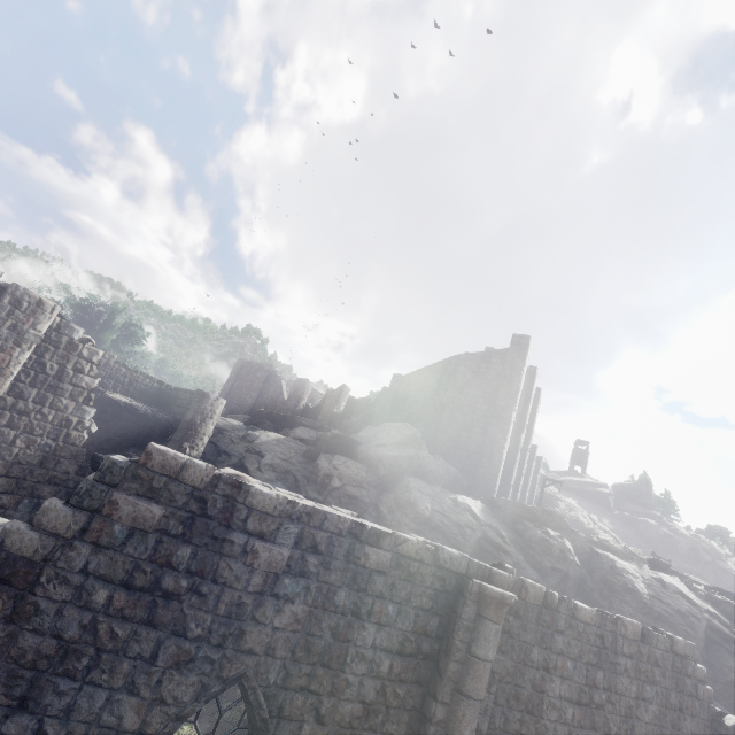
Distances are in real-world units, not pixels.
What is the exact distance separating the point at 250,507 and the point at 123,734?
11.1 feet

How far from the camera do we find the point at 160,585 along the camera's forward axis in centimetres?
569

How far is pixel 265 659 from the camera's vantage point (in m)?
6.06

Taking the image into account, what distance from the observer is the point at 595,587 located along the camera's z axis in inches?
709

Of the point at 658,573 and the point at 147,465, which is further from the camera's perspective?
the point at 658,573

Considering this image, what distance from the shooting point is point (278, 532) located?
644 cm

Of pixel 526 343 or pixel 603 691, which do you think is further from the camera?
pixel 526 343

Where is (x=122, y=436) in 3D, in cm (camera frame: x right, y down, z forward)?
(-1507, 427, 2259)

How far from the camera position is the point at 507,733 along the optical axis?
7.61 meters

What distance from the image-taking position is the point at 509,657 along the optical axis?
7945 mm

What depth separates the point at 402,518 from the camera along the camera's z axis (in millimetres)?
17938

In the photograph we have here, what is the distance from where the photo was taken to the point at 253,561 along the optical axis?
6180 mm

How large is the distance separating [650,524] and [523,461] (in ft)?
160

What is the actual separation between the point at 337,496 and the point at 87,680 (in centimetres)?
1416

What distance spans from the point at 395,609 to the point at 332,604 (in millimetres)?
1326

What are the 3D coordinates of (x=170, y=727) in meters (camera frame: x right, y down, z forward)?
(-2.91, 5.32, 5.43)

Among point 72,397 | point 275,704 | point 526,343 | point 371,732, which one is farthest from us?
point 526,343

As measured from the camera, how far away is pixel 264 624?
20.1 ft

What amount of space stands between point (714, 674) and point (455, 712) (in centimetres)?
1795

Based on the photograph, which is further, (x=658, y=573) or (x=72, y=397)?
(x=658, y=573)

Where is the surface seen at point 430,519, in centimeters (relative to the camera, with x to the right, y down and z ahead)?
(307, 745, 1800)

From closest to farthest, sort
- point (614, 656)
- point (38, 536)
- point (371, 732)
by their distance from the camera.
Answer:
point (38, 536), point (371, 732), point (614, 656)

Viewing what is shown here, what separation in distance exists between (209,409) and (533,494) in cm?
3493
